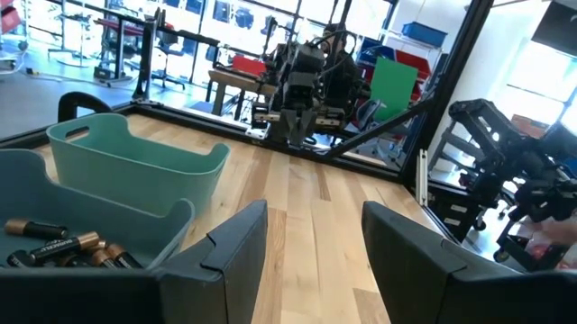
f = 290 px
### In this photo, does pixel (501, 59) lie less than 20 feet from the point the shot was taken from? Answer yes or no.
yes

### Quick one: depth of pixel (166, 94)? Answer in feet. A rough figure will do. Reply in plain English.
Roughly 10 feet.

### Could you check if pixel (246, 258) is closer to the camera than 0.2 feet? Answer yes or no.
no

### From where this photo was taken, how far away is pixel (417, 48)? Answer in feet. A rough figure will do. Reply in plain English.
9 feet.

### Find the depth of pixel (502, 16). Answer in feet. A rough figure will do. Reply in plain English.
10 feet or so.

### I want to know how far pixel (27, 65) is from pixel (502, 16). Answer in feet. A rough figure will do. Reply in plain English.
Roughly 17 feet.

